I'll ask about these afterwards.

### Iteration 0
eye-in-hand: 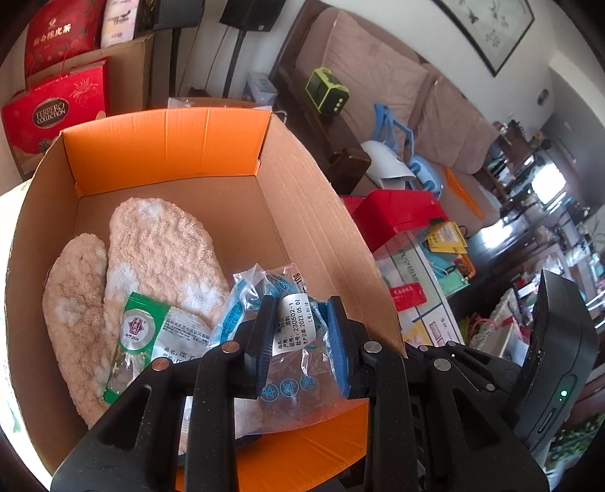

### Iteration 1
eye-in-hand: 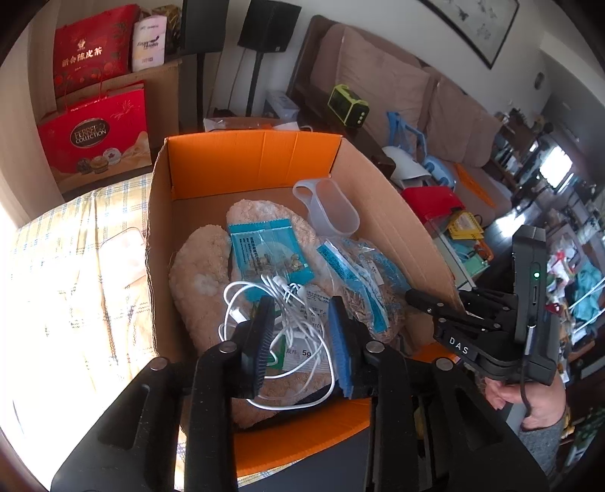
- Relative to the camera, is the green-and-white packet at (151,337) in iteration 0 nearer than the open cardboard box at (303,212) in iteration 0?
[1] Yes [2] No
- 1
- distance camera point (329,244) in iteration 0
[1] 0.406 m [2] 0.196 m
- 2
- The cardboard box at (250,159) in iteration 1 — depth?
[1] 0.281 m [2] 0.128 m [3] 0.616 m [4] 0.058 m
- 1
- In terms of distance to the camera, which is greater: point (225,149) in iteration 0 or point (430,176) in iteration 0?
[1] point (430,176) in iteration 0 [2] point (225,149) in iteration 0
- 1
